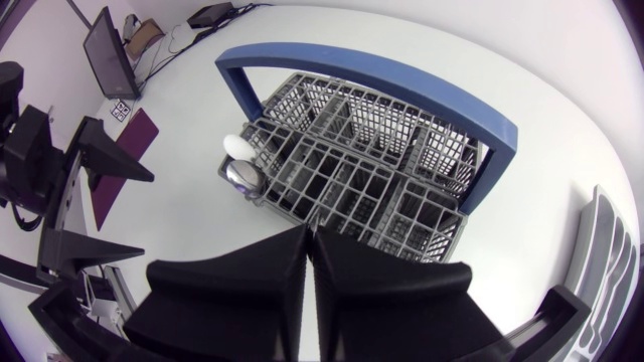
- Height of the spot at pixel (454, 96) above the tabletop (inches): 8.4
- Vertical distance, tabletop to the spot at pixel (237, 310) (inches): 9.5
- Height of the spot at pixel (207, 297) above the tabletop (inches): 9.7
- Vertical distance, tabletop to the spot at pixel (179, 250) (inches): 0.0
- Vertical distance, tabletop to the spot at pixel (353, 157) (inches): 4.9
